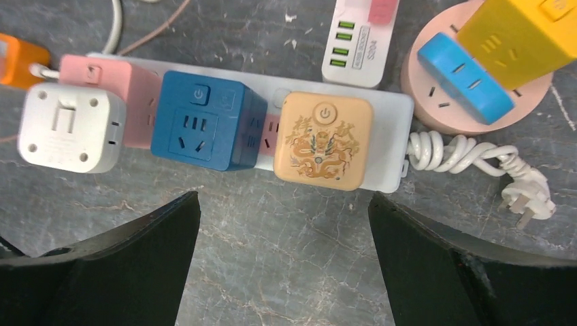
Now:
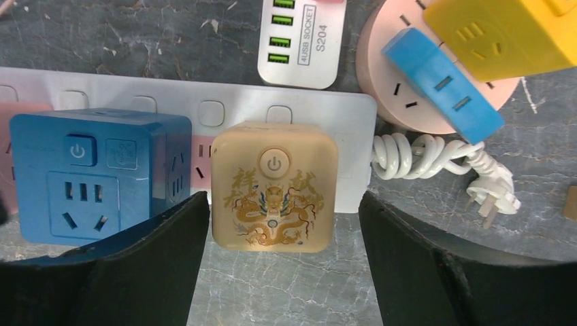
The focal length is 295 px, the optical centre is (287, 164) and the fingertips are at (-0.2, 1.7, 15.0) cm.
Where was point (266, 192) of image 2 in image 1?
[317, 135]
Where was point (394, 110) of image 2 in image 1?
[428, 108]
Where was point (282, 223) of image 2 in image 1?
[326, 160]
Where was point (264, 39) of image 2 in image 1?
[329, 49]
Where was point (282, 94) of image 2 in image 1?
[338, 89]
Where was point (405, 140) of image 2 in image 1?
[437, 135]
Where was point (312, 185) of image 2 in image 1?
[351, 133]
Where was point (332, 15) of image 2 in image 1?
[382, 34]
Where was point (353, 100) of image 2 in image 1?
[393, 97]
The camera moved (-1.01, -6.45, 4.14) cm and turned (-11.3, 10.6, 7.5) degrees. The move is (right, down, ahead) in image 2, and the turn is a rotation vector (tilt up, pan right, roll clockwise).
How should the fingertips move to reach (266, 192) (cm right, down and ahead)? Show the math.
Same point in image 1: (317, 135)
Lens distortion: small
Corrected for the turn = (317, 135) rotated by (11.3, -10.6, -7.5) degrees = (254, 74)
Disparity in y = 74 − 192 = -118 px
Pixels from centre = 74 − 164 = -90 px
Depth = (focal length × move down − pixels from centre × move ahead) ÷ disparity = (295 × (-6.45) − (-90) × 4.14) ÷ (-118) = (-1902.75 − (-372.6)) ÷ (-118) = -1530.15 ÷ (-118) = 13.0 cm
Right of the camera = (x − centre x) × depth ÷ focal length = (266 − 287) × 13.0 ÷ 295 = -0.9 cm
Down from the camera = (y − centre y) × depth ÷ focal length = (192 − 164) × 13.0 ÷ 295 = 1.2 cm
Offset = (right, down, depth) − fingertips = (-0.9, 1.2, 13.0) − (-0.2, 1.7, 15.0) = (-0.7, -0.5, -2.0) cm
Would the fingertips close on that exact spot? maybe
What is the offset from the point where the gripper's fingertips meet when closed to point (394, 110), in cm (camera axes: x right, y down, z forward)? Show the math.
Same point in image 1: (428, 108)
Lens distortion: small
Corrected for the turn = (428, 108) rotated by (11.3, -10.6, -7.5) degrees = (360, 36)
Disparity in y = 36 − 110 = -74 px
Pixels from centre = 36 − 164 = -128 px
Depth = (focal length × move down − pixels from centre × move ahead) ÷ disparity = (295 × (-6.45) − (-128) × 4.14) ÷ (-74) = (-1902.75 − (-529.92)) ÷ (-74) = -1372.83 ÷ (-74) = 18.6 cm
Right of the camera = (x − centre x) × depth ÷ focal length = (394 − 287) × 18.6 ÷ 295 = 6.7 cm
Down from the camera = (y − centre y) × depth ÷ focal length = (110 − 164) × 18.6 ÷ 295 = -3.4 cm
Offset = (right, down, depth) − fingertips = (6.7, -3.4, 18.6) − (-0.2, 1.7, 15.0) = (6.9, -5.1, 3.6) cm
Would the fingertips close on that exact spot? no
